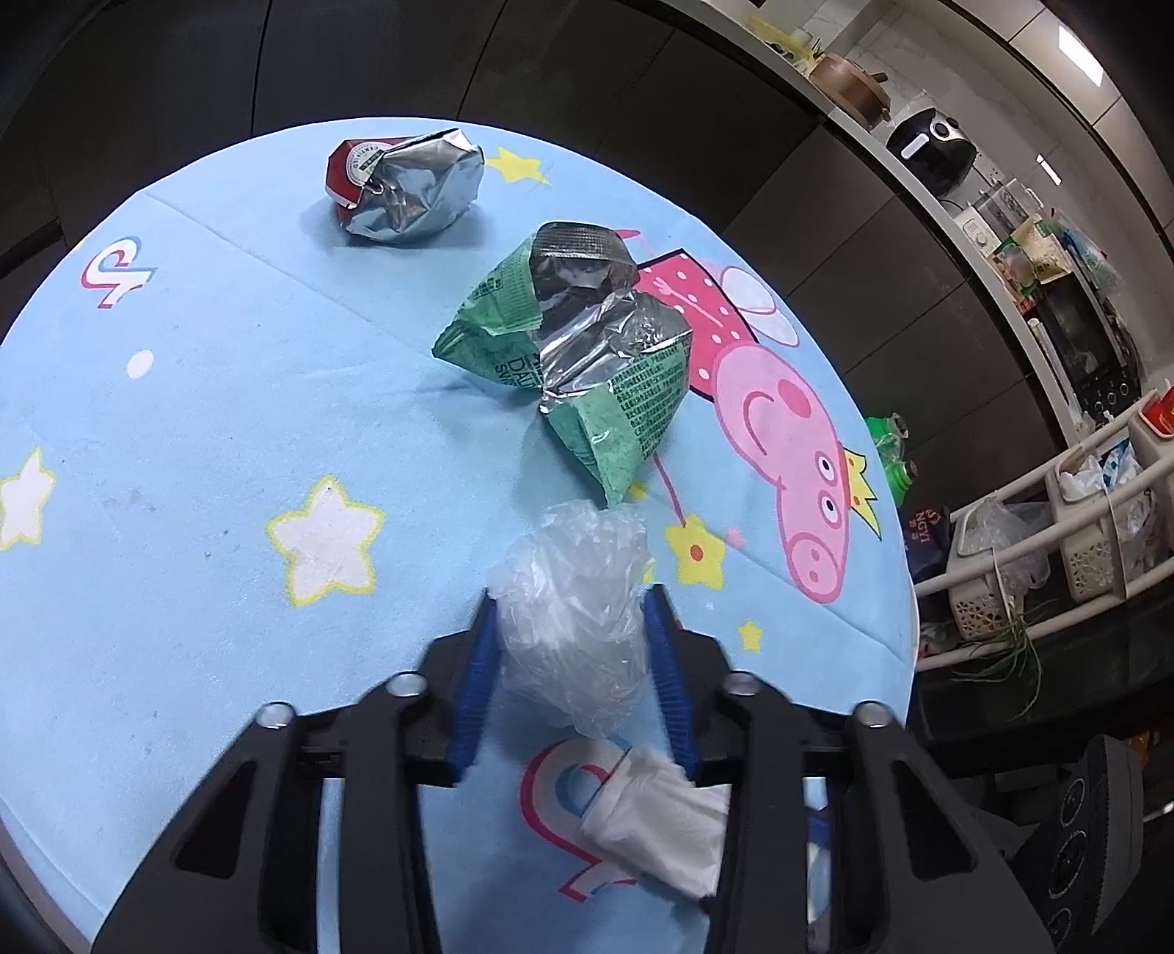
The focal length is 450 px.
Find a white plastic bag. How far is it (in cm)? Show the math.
Pixel: (564, 588)
Edge pixels: (498, 617), (642, 620)
Apparent span = √((642 - 498)² + (620 - 617)²) = 144 px
Actual span ≈ 3.6 cm
Distance from the camera = focal length · actual span / apparent span = 450 · 3.6 / 144 = 11.2 cm
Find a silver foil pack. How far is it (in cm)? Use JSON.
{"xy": [397, 190], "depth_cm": 15.6}
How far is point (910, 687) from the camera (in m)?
0.21
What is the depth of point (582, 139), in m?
0.70
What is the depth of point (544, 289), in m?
0.14
